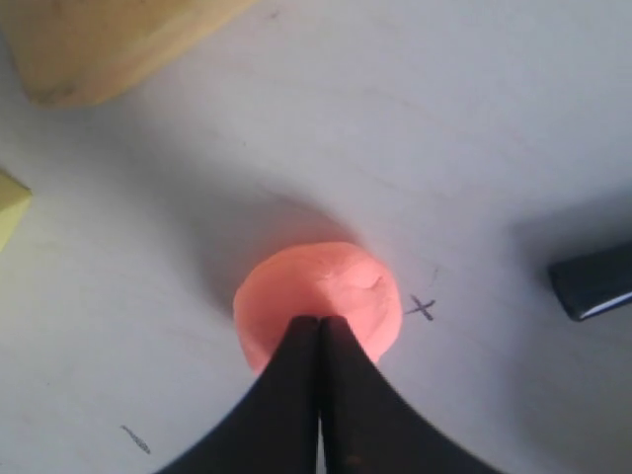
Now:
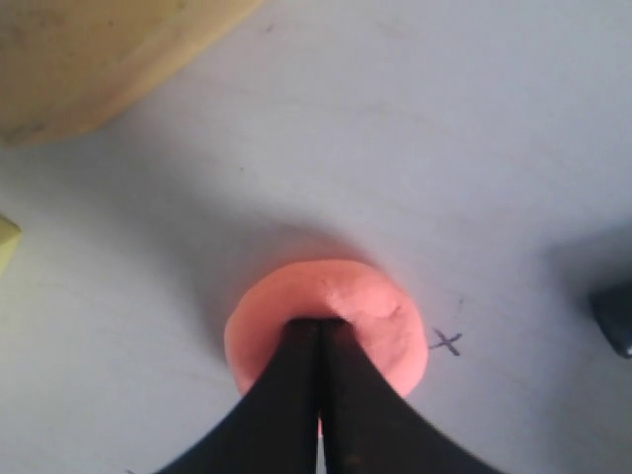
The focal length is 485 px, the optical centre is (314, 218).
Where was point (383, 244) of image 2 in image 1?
[368, 217]
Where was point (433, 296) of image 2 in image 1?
[410, 266]
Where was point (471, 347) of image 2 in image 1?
[442, 312]
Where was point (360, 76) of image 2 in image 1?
[353, 65]
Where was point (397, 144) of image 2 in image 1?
[383, 128]
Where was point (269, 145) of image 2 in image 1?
[269, 125]
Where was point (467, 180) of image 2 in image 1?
[443, 161]
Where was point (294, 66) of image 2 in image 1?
[294, 54]
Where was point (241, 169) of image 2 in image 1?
[243, 146]
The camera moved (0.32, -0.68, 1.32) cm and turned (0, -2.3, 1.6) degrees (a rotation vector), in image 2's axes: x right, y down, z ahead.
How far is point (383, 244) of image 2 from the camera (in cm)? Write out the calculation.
Match in image 1: (368, 217)
Lens distortion: small
Corrected for the turn = (368, 217) rotated by (0, 2.3, -1.6) degrees = (388, 215)
Shift in y = 215 - 244 = -29 px
Pixels from centre = 215 - 218 = -3 px
Depth = (focal length * move down - pixels from centre * move ahead) / shift = (485 * (-0.68) - (-3) * 1.32) / (-29) = (-329.8 - (-3.96)) / (-29) = -325.84 / (-29) = 11.2 cm
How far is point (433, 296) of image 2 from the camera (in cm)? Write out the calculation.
Match in image 1: (410, 266)
Lens distortion: small
Corrected for the turn = (410, 266) rotated by (0, 2.3, -1.6) degrees = (432, 263)
Shift in y = 263 - 296 = -33 px
Pixels from centre = 263 - 218 = 45 px
Depth = (focal length * move down - pixels from centre * move ahead) / shift = (485 * (-0.68) - 45 * 1.32) / (-33) = (-329.8 - 59.4) / (-33) = -389.2 / (-33) = 11.8 cm
